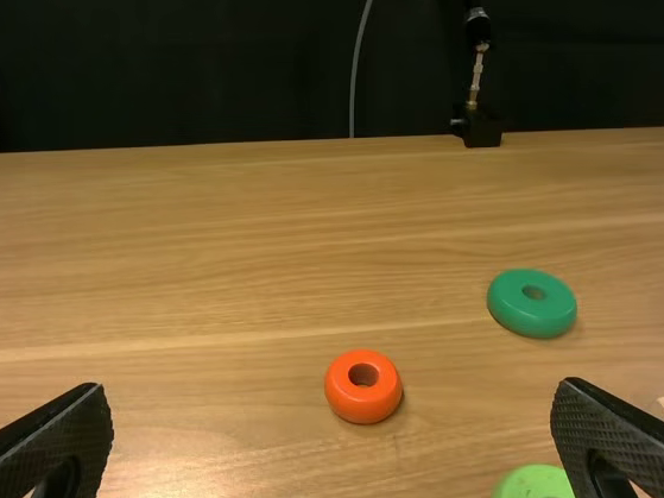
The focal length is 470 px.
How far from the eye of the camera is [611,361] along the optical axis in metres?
0.297

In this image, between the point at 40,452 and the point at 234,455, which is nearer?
the point at 40,452

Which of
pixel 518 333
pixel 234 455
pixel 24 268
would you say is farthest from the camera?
pixel 24 268

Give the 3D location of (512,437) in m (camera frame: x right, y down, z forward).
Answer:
(0.097, 0.101, 0.251)

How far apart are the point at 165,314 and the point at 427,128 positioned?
0.526 meters

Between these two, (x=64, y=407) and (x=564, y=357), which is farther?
(x=564, y=357)

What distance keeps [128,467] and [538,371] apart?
239 millimetres

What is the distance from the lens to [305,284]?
0.357 metres

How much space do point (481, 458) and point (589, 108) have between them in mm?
686

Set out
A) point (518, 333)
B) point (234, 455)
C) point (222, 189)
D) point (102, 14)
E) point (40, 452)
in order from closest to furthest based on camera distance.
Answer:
point (40, 452) → point (234, 455) → point (518, 333) → point (222, 189) → point (102, 14)

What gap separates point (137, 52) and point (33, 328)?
0.438 m

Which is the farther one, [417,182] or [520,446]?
[417,182]

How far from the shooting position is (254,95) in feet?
2.173

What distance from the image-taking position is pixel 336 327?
0.319 meters

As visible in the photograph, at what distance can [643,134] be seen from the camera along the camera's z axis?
2.081 ft

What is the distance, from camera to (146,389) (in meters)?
0.273

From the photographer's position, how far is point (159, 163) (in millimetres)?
536

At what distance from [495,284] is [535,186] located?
221 mm

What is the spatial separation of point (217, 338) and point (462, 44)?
55.6 centimetres

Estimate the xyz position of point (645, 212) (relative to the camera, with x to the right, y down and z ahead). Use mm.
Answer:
(308, -36, 457)

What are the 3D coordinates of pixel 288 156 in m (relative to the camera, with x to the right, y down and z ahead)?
(-0.053, -0.112, 0.558)

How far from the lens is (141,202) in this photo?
45.9cm

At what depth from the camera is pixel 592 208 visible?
460 mm
